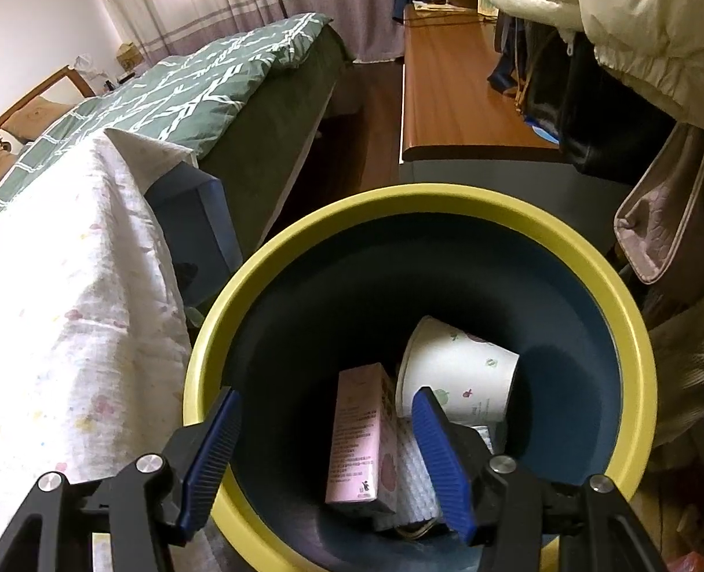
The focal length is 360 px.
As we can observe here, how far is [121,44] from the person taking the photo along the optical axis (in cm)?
222.8

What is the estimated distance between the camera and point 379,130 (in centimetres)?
171.7

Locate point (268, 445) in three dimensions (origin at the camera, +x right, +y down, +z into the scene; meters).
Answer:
(-0.049, 0.095, 0.193)

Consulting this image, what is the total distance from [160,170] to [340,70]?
1619mm

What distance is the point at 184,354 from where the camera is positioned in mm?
224

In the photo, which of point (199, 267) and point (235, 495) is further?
point (199, 267)

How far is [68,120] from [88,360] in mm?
2510

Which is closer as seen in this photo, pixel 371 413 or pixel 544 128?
pixel 371 413

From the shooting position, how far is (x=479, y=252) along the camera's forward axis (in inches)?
8.80

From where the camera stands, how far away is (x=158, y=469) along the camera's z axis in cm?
6.4

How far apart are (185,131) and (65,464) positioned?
2.547ft

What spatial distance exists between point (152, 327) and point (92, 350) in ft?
0.228

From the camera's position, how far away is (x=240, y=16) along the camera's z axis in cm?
208.0

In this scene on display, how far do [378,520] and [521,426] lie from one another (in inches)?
5.07

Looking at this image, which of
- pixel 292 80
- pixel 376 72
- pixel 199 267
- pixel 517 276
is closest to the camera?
pixel 517 276

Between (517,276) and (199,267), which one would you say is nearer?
(517,276)

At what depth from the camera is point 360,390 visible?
27.2cm

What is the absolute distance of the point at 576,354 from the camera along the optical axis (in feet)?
0.576

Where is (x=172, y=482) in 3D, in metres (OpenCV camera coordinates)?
(-0.041, 0.045, 0.065)

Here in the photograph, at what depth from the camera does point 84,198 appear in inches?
8.73

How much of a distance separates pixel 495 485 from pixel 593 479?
0.090 feet

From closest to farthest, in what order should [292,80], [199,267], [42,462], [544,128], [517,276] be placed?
[42,462]
[517,276]
[544,128]
[199,267]
[292,80]

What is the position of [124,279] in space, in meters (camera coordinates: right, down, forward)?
(-0.147, -0.006, 0.197)
